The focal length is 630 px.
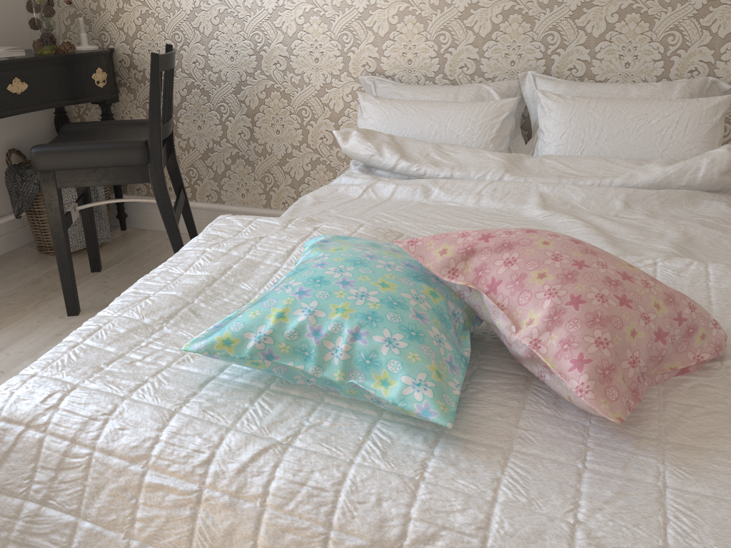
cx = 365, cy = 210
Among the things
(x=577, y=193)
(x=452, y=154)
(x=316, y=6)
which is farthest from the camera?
(x=316, y=6)

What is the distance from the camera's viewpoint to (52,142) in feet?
6.89

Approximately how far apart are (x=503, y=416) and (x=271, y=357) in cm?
30

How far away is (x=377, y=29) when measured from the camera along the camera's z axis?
2.32m

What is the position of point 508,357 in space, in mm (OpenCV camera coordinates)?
(211, 216, 929)

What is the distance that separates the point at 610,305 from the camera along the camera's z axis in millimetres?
795

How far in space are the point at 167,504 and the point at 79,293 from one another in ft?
5.78

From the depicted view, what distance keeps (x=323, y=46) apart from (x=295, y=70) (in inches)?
6.0

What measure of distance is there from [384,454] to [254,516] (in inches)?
6.3

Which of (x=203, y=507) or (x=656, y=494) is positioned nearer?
(x=656, y=494)

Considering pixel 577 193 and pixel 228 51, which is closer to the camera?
pixel 577 193

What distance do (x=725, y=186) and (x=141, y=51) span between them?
7.34 feet

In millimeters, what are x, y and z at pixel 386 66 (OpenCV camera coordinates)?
(78, -539, 2348)

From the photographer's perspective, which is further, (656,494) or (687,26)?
(687,26)

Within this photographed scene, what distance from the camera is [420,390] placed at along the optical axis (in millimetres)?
737

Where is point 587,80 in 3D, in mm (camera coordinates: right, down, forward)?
(752, -442, 2136)

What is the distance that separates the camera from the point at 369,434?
761 mm

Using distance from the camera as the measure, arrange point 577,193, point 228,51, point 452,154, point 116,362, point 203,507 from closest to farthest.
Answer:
point 203,507, point 116,362, point 577,193, point 452,154, point 228,51

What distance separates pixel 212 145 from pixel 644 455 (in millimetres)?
2280

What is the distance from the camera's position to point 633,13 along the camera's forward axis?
79.9 inches

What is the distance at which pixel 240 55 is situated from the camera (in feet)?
8.29

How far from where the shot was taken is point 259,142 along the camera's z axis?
262 cm

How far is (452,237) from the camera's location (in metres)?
0.91
